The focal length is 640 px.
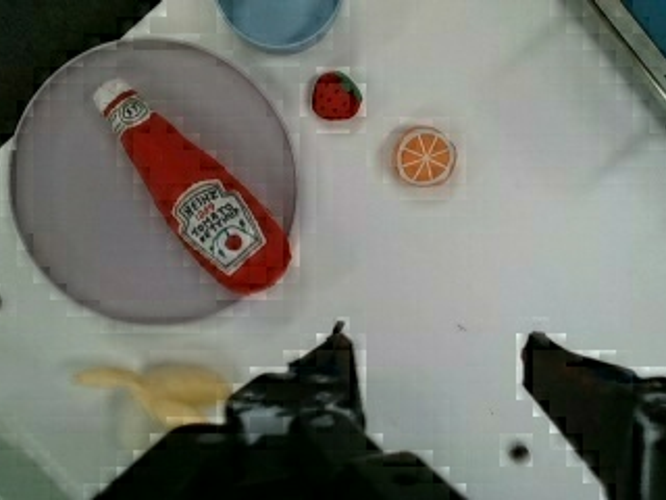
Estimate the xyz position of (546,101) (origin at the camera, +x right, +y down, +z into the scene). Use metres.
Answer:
(0.190, -0.133, 0.578)

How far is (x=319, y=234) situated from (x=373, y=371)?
0.435 feet

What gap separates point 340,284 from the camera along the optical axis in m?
0.577

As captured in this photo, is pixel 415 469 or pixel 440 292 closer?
pixel 415 469

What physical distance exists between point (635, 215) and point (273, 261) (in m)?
0.328

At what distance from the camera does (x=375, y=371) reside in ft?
1.898

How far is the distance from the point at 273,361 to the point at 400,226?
166 millimetres

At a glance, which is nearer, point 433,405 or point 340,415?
point 340,415

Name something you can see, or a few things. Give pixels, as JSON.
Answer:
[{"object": "ketchup", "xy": [200, 192]}]

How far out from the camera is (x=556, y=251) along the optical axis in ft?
1.910

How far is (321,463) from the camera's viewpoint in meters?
0.096

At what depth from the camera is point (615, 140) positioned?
0.580 meters

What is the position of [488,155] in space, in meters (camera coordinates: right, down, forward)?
(0.139, -0.085, 0.579)

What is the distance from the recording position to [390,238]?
579mm

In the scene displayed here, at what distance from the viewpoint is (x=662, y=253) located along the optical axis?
0.585m

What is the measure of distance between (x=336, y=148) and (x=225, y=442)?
19.15 inches

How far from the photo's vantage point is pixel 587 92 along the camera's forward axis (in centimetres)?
57.8
